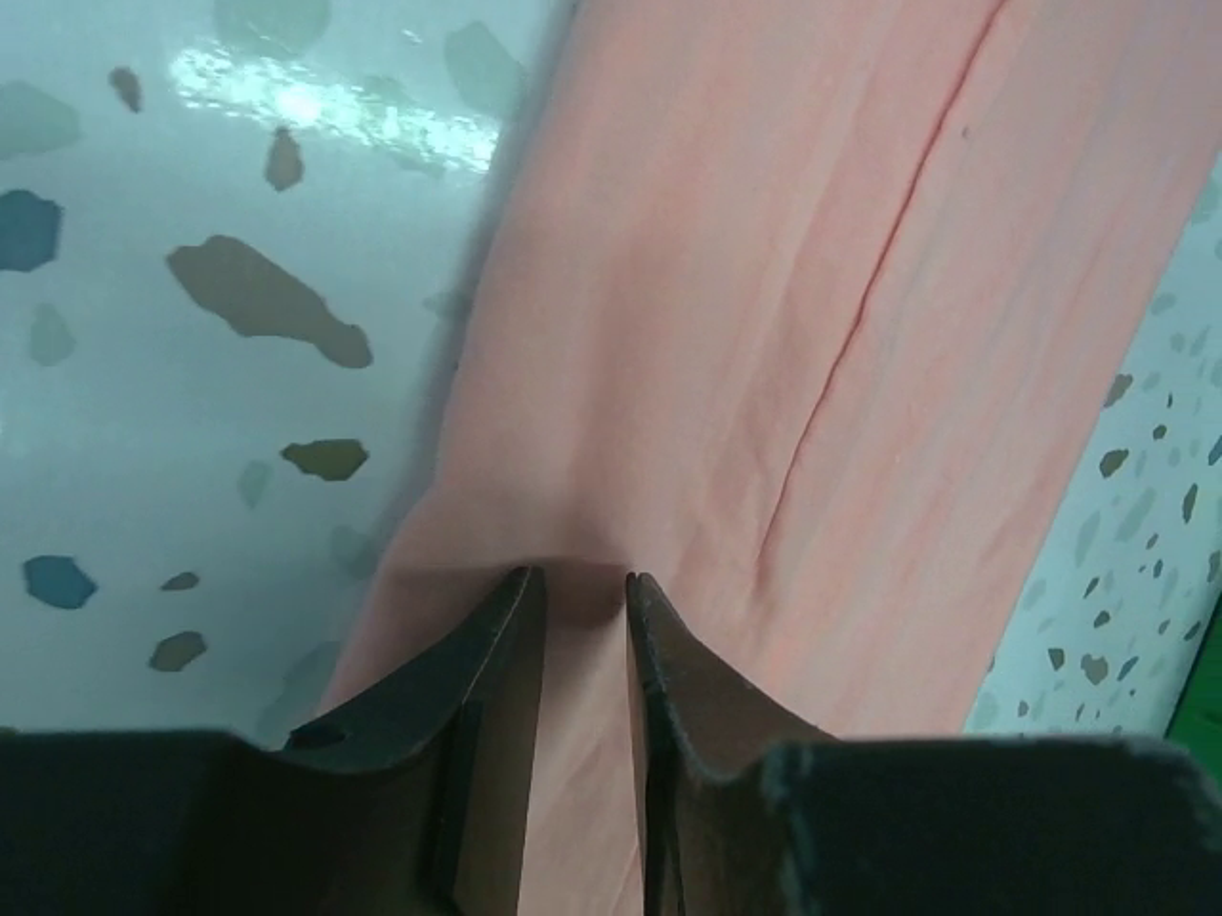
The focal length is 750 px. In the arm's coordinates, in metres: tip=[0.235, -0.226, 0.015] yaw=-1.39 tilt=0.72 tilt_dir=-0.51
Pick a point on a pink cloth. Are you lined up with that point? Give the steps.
Pink cloth: at (829, 252)
Going straight down, the gripper lands at: (562, 570)
Offset right in the image ≈ 0.072 m
Offset up in the image ≈ 0.064 m
Image right, in the arm's axes = (cos(yaw), sin(yaw)) = (cos(-1.39), sin(-1.39)) = (0.180, -0.984)
Image up, in the arm's axes = (-sin(yaw), cos(yaw)) = (0.984, 0.180)
Move = offset right × image right + offset up × image up = 0.072 × (0.180, -0.984) + 0.064 × (0.984, 0.180) = (0.076, -0.059) m
Target = tip + move = (0.235, -0.226) + (0.076, -0.059) = (0.311, -0.285) m
Length of the move = √(0.076² + (-0.059)²) = 0.096 m
Lined up (within 0.02 m)? 0.096 ≥ 0.02, so no
